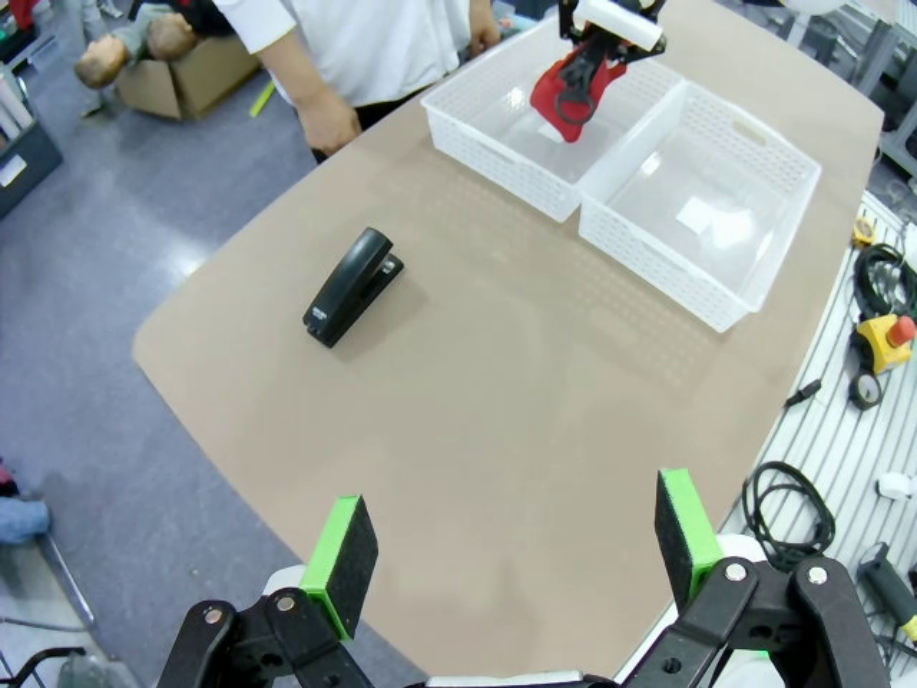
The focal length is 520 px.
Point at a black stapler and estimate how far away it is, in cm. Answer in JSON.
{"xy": [367, 268], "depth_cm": 48.7}
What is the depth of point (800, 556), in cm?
51.6
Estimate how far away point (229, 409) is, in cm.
48.2
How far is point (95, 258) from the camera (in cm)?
168.9
